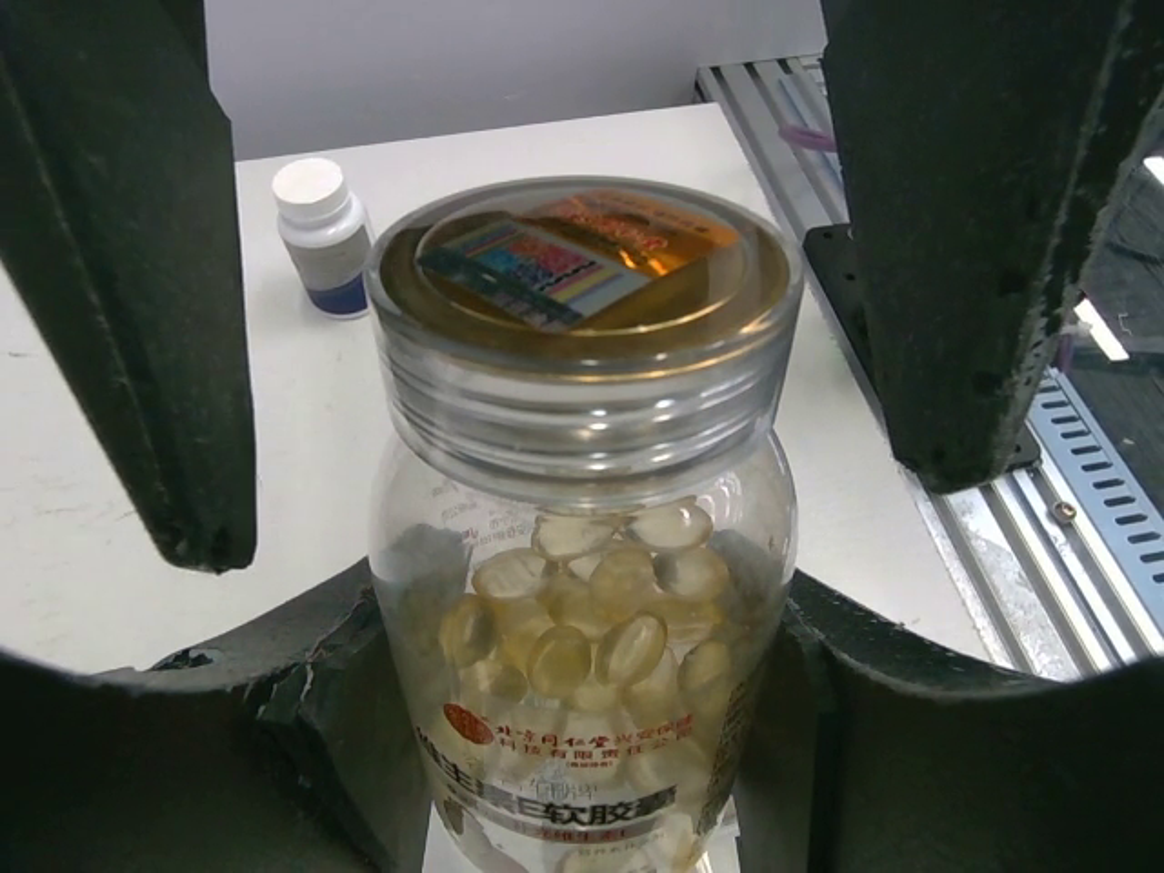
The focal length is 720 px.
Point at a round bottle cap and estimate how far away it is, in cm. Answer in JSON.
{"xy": [310, 186], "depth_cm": 38.6}
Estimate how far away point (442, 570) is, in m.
0.07
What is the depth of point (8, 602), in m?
0.35
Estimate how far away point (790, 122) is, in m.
0.56
